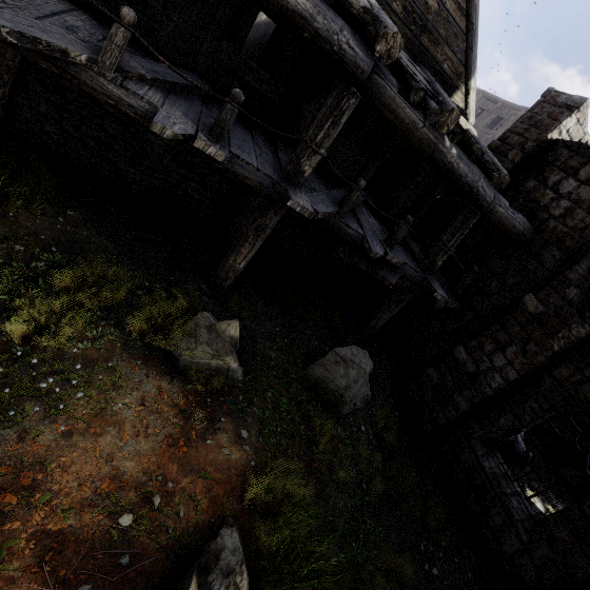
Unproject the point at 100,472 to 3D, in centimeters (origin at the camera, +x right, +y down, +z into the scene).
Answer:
(-199, 182, 354)

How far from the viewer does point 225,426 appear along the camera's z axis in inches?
187

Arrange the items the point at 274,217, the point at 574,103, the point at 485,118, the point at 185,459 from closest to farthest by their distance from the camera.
the point at 185,459 < the point at 274,217 < the point at 574,103 < the point at 485,118

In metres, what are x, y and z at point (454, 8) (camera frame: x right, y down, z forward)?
(3.31, -5.92, 6.83)

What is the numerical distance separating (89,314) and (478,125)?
26.9m

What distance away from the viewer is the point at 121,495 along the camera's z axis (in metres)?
3.45

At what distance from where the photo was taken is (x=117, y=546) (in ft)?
10.6

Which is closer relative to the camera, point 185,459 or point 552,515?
point 185,459

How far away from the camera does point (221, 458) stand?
4381 mm

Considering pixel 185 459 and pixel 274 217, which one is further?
pixel 274 217

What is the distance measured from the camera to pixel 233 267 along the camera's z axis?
665cm

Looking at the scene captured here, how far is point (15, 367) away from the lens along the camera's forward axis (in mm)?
3837

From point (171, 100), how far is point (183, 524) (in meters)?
5.63

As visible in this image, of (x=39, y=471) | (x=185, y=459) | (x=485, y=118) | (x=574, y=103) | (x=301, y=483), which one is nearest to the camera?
(x=39, y=471)

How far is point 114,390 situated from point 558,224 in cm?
981

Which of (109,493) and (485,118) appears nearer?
(109,493)

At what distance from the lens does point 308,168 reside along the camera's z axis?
18.8 feet

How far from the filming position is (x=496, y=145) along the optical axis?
9771mm

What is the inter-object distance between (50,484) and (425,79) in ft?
27.3

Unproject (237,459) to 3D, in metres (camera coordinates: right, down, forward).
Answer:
(-0.75, 2.18, 4.50)

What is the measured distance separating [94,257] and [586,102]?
1184 cm

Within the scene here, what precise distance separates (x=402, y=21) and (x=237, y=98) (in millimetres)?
4571

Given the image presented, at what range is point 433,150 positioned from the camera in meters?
6.25
